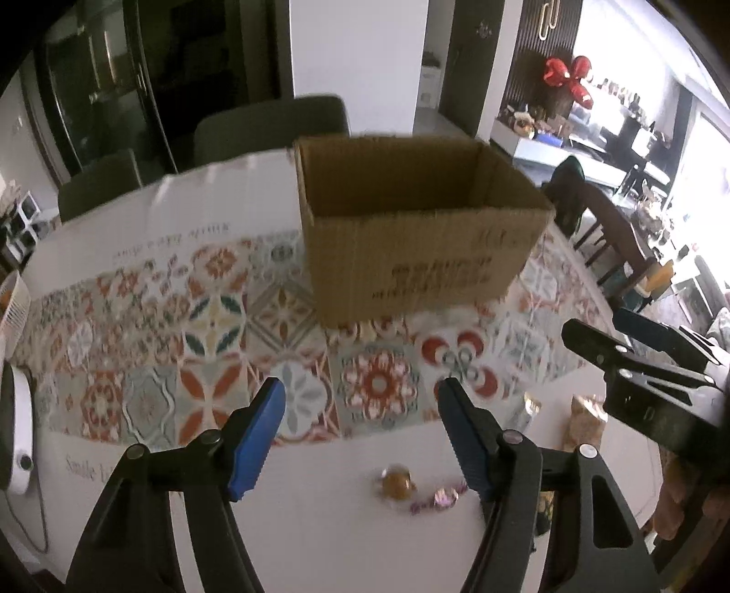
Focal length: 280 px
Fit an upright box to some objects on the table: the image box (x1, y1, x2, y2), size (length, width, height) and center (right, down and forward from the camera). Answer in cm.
1. brown cardboard box: [297, 136, 554, 327], [23.7, 15.3, 14.9], [5.8, -7.9, 29.4] cm

